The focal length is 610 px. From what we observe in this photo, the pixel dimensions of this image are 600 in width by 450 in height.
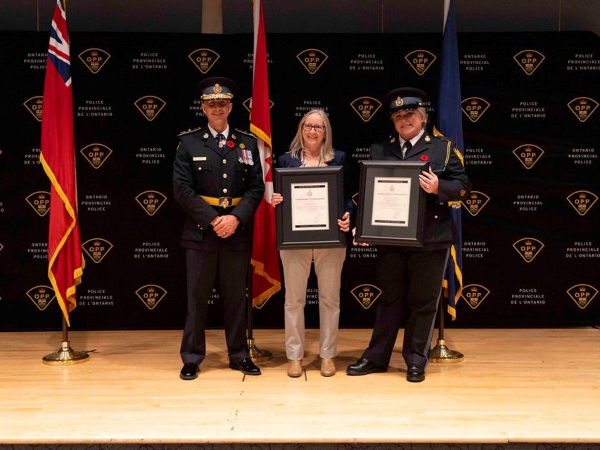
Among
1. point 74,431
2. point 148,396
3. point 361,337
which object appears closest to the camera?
point 74,431

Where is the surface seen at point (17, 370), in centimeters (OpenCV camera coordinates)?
(-183, 94, 395)

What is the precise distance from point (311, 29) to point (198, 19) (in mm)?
987

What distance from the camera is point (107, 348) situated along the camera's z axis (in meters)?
4.55

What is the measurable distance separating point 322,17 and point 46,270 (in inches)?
125

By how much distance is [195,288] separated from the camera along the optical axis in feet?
12.5

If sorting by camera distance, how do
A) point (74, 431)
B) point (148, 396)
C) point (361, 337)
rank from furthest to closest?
1. point (361, 337)
2. point (148, 396)
3. point (74, 431)

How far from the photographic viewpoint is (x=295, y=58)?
5094 millimetres

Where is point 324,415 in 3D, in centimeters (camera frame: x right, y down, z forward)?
(12, 96, 308)

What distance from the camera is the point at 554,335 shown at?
16.3 feet

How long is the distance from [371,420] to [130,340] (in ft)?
8.02

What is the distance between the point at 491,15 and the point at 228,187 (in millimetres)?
3050

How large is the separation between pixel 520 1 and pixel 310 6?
181 cm

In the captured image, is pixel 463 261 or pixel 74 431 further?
pixel 463 261

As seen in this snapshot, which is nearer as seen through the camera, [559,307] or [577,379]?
[577,379]

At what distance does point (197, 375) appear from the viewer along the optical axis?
12.5ft

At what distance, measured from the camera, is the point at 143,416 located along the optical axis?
10.1 ft

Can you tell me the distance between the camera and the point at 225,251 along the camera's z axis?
381cm

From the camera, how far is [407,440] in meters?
2.76

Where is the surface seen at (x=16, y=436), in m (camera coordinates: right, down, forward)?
(-1.29, 0.96, 2.78)

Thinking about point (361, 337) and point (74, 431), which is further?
point (361, 337)

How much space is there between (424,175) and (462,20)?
2.47 m

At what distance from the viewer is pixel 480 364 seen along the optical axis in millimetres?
4111
